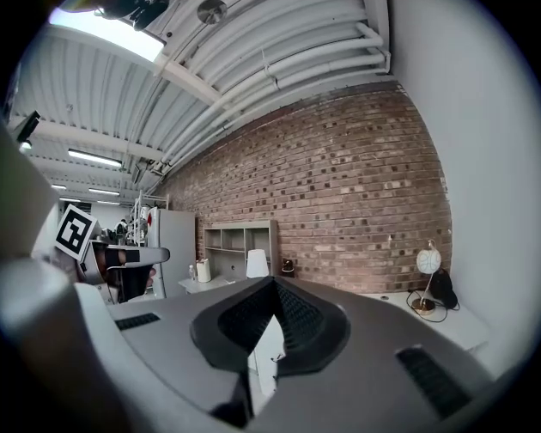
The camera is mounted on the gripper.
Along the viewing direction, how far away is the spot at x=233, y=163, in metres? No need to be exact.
About 1.5 m

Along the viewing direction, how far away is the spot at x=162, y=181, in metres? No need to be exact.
About 2.9 m

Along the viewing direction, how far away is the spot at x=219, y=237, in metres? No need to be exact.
About 1.4 m

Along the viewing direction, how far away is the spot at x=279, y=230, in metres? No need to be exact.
About 1.1 m

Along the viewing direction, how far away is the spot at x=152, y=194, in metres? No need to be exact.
About 3.5 m

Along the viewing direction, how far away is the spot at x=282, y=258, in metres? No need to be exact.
About 1.1 m

